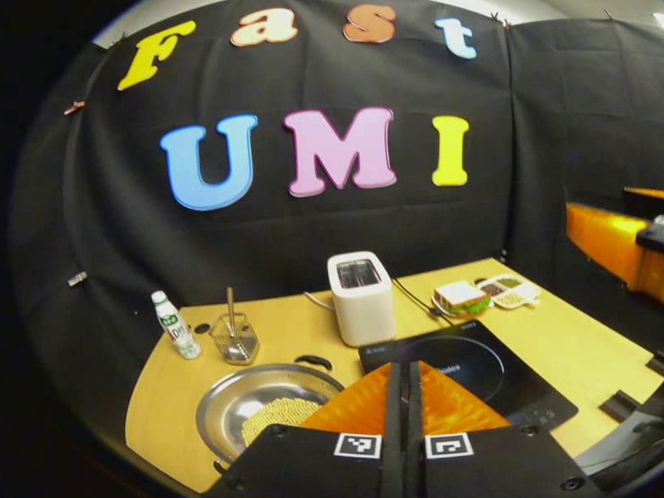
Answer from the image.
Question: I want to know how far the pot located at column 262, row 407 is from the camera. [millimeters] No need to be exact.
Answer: approximately 406 millimeters

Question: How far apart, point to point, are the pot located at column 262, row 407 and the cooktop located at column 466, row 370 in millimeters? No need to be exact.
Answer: approximately 373 millimeters

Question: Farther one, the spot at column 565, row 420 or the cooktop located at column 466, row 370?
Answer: the cooktop located at column 466, row 370

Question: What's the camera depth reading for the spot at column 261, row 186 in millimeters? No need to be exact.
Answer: approximately 829 millimeters

